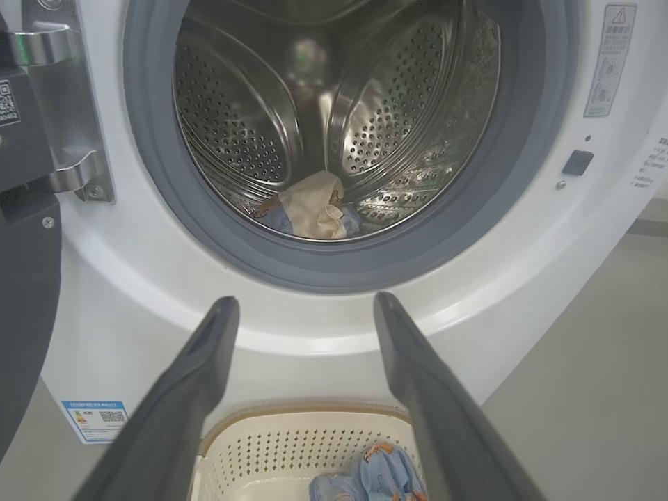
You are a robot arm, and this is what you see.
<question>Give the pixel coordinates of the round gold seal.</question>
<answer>I'd need a view that shows the round gold seal, and this one doesn't.</answer>
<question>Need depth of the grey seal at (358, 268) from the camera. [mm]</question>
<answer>roughly 341 mm</answer>
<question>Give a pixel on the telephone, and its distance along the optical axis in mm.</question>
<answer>I don't see the telephone anywhere in the frame.</answer>
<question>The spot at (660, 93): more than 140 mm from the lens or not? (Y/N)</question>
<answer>Y</answer>
